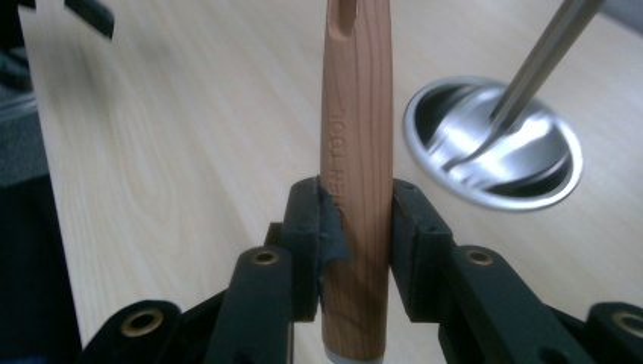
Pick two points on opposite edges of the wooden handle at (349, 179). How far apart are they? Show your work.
Physical size ≈ 1.9 cm
Endpoints: (320, 179), (392, 179)
Apparent size = 392 − 320 = 72 px
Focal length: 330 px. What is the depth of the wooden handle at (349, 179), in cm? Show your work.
Depth = focal length × physical size ÷ apparent size = 330 × 1.9 ÷ 72 = 8.7 cm
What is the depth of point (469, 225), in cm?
23.3
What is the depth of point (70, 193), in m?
0.236
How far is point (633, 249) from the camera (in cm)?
22.9
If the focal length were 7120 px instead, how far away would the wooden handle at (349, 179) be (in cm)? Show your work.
Depth = focal length × physical size ÷ apparent size = 7120 × 1.9 ÷ 72 = 187.9 cm
